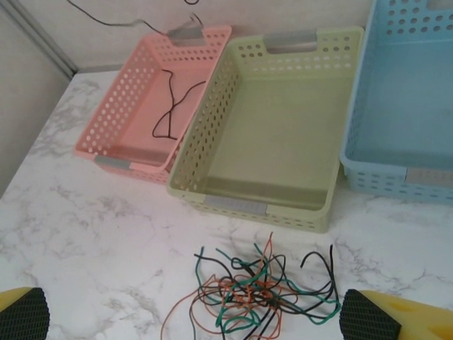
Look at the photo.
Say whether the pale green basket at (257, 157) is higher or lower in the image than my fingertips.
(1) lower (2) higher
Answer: (2)
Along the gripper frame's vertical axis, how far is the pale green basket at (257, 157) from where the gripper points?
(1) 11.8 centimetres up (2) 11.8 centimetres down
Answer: (2)
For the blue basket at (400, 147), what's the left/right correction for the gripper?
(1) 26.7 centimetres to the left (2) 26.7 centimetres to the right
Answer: (2)
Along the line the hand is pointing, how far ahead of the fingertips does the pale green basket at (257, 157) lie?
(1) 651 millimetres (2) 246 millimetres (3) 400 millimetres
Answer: (3)
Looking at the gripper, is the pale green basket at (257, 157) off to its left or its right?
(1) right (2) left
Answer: (1)
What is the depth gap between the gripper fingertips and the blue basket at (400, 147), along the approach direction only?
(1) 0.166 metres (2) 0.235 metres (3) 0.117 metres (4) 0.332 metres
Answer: (4)
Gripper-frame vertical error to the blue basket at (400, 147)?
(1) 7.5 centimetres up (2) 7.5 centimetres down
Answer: (2)
